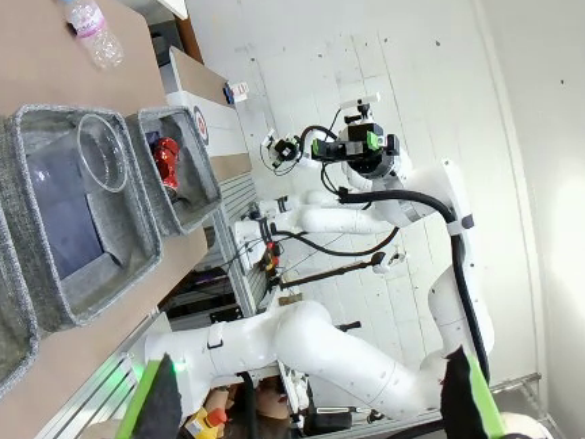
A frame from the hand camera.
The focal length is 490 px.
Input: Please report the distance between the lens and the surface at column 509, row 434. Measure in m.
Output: 0.095 meters
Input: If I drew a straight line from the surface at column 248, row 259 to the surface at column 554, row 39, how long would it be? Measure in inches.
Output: 81.8 inches
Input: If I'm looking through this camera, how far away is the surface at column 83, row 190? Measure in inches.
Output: 25.1 inches
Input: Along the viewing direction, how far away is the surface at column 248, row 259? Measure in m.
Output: 2.083 meters
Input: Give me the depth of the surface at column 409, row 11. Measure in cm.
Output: 332.9 centimeters
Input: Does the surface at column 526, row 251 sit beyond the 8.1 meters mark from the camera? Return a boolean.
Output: false
